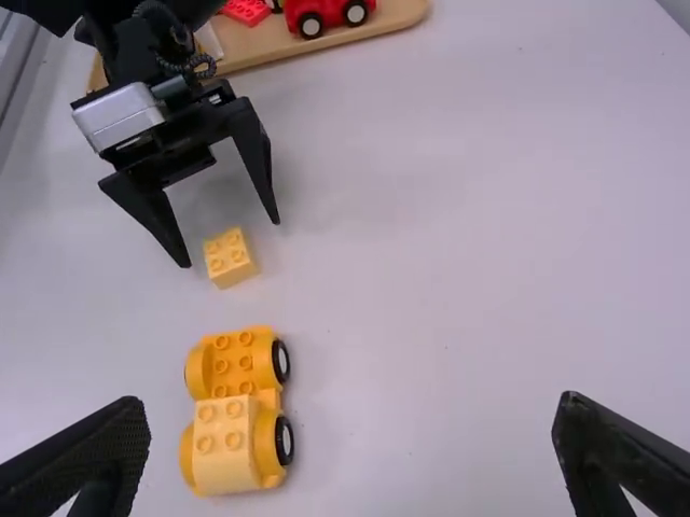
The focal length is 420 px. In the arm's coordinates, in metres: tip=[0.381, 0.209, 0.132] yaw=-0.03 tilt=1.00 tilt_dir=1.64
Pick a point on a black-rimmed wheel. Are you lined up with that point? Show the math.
Black-rimmed wheel: at (284, 428)
Going straight down, the gripper lands at: (397, 475)
Error right in the image ≈ -0.062 m
Error up in the image ≈ 0.024 m
Image right, in the arm's axes = (cos(yaw), sin(yaw)) = (cos(-0.03), sin(-0.03)) = (1.000, -0.030)
Image up, in the arm's axes = (-sin(yaw), cos(yaw)) = (0.030, 1.000)
Move = error right * image right + error up * image up = -0.062 * (1.000, -0.030) + 0.024 * (0.030, 1.000) = (-0.061, 0.026) m
Target = tip + move = (0.381, 0.209) + (-0.061, 0.026) = (0.320, 0.235) m
Distance to move = sqrt((-0.061)^2 + 0.026^2) = 0.066 m
Lined up (within 0.02 m)? 0.066 >= 0.02, so no
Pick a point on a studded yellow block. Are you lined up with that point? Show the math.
Studded yellow block: at (231, 264)
Going straight down, the gripper lands at: (397, 475)
Error right in the image ≈ -0.109 m
Error up in the image ≈ 0.138 m
Image right, in the arm's axes = (cos(yaw), sin(yaw)) = (cos(-0.03), sin(-0.03)) = (1.000, -0.030)
Image up, in the arm's axes = (-sin(yaw), cos(yaw)) = (0.030, 1.000)
Move = error right * image right + error up * image up = -0.109 * (1.000, -0.030) + 0.138 * (0.030, 1.000) = (-0.105, 0.141) m
Target = tip + move = (0.381, 0.209) + (-0.105, 0.141) = (0.276, 0.350) m
Distance to move = sqrt((-0.105)^2 + 0.141^2) = 0.176 m
Lined up (within 0.02 m)? 0.176 >= 0.02, so no
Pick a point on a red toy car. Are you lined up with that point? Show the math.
Red toy car: at (307, 16)
Going straight down, the gripper lands at: (397, 475)
Error right in the image ≈ -0.059 m
Error up in the image ≈ 0.413 m
Image right, in the arm's axes = (cos(yaw), sin(yaw)) = (cos(-0.03), sin(-0.03)) = (1.000, -0.030)
Image up, in the arm's axes = (-sin(yaw), cos(yaw)) = (0.030, 1.000)
Move = error right * image right + error up * image up = -0.059 * (1.000, -0.030) + 0.413 * (0.030, 1.000) = (-0.047, 0.415) m
Target = tip + move = (0.381, 0.209) + (-0.047, 0.415) = (0.334, 0.624) m
Distance to move = sqrt((-0.047)^2 + 0.415^2) = 0.418 m
Lined up (within 0.02 m)? 0.418 >= 0.02, so no
